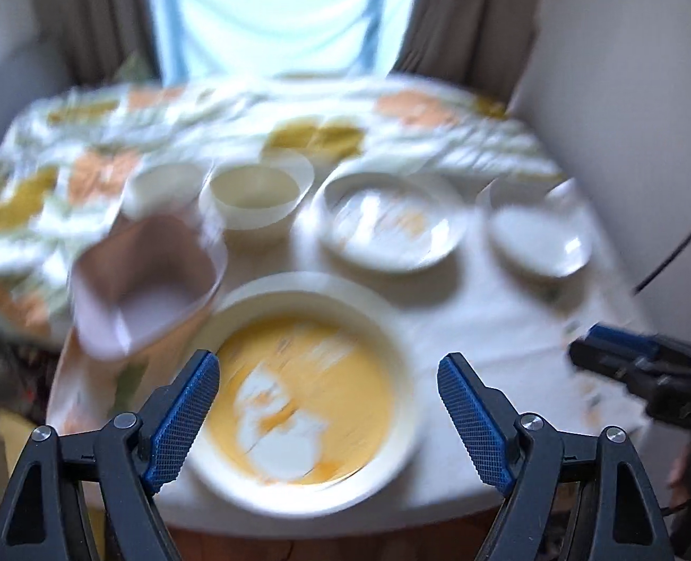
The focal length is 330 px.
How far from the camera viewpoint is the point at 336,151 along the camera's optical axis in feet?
2.46

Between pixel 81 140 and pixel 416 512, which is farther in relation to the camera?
pixel 81 140

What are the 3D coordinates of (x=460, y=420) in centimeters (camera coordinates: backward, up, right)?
(-9.8, -4.7, 3.9)

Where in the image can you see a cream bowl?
(253, 199)

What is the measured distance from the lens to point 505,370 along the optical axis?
0.912 feet

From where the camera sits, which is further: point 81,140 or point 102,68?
point 102,68

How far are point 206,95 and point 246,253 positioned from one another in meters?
0.84

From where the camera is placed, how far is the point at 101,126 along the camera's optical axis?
0.69 metres

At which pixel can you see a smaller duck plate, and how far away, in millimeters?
(391,223), 374 millimeters

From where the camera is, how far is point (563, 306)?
33.0cm

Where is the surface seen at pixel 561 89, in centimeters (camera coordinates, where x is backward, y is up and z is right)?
(-87.2, 70.5, 82.8)

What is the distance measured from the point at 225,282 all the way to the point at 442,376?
0.811 feet

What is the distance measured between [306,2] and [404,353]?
1454 millimetres

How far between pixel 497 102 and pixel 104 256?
1425 millimetres

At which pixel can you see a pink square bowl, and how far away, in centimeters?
(149,278), 29.7 centimeters

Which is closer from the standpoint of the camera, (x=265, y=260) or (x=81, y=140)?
(x=265, y=260)

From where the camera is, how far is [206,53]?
110.2 cm

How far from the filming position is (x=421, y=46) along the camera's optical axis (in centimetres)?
106.9

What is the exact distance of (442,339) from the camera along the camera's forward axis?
294 mm

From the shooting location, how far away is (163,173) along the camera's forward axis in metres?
0.34

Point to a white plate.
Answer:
[536,233]
